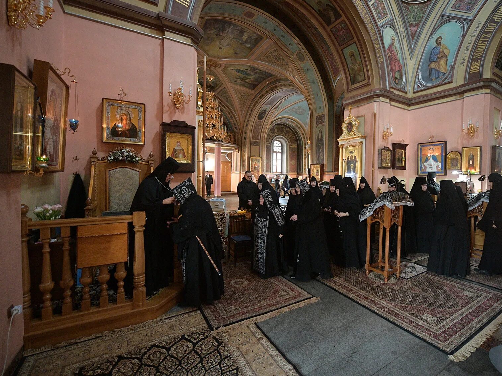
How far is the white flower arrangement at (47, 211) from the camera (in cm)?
357.4
